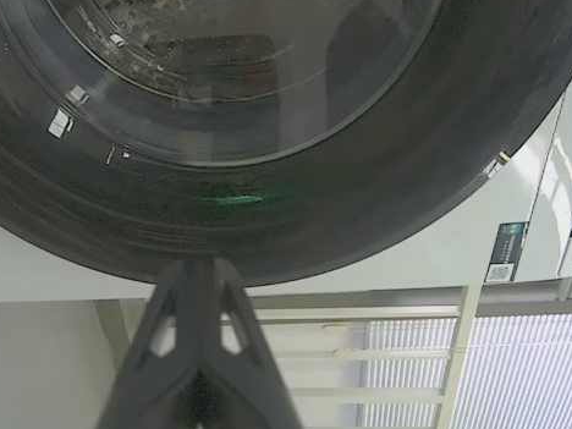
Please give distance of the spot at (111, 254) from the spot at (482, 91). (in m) Approximately 0.280 metres.
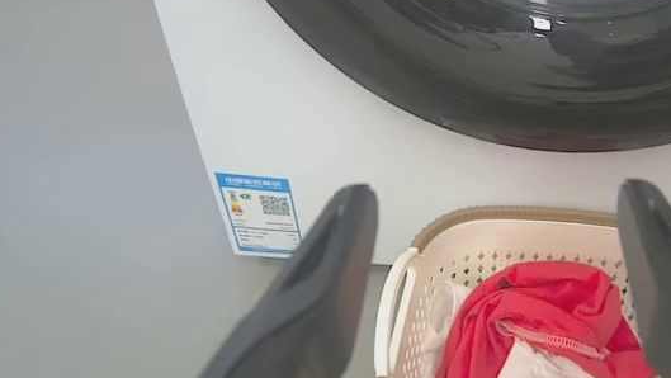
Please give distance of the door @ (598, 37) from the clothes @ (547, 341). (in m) Approximately 0.206 metres.
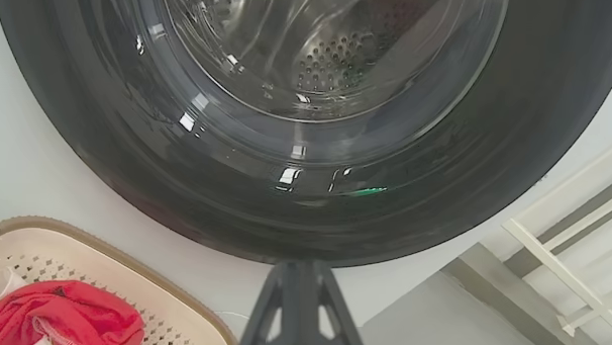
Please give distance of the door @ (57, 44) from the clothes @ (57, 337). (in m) Approximately 0.236 metres.
